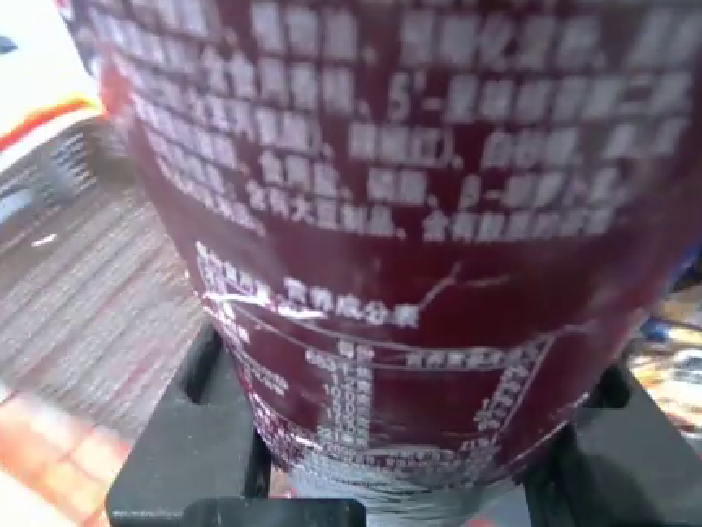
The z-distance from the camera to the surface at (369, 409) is 6.3cm.
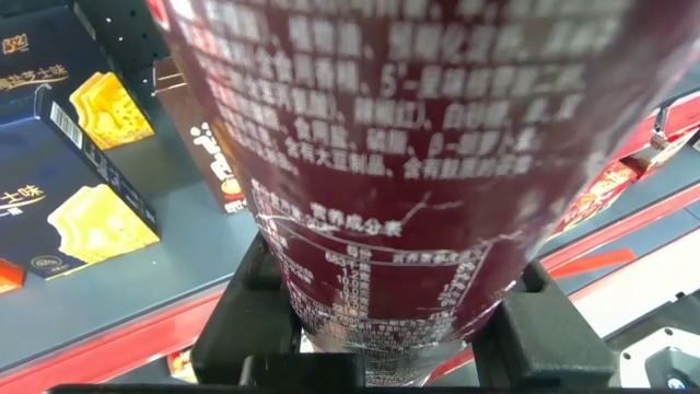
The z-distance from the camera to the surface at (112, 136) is 41.2cm.
